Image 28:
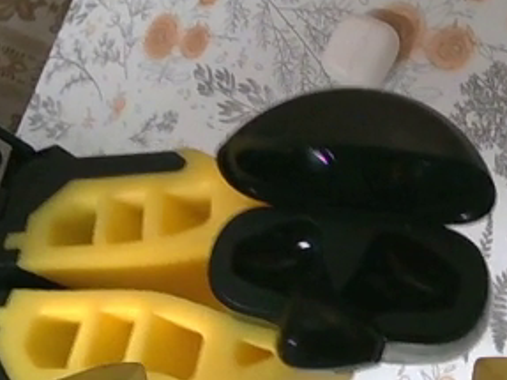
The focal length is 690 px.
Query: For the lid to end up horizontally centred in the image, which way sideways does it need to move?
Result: left
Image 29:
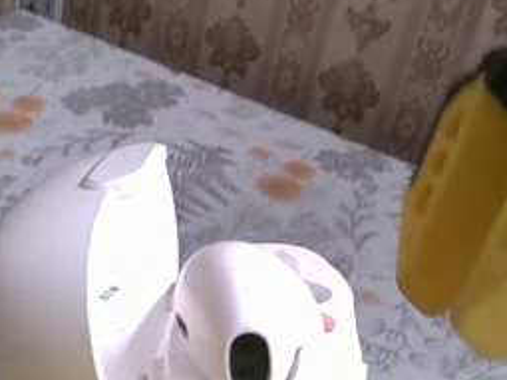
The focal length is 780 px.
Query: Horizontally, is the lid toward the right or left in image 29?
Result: left
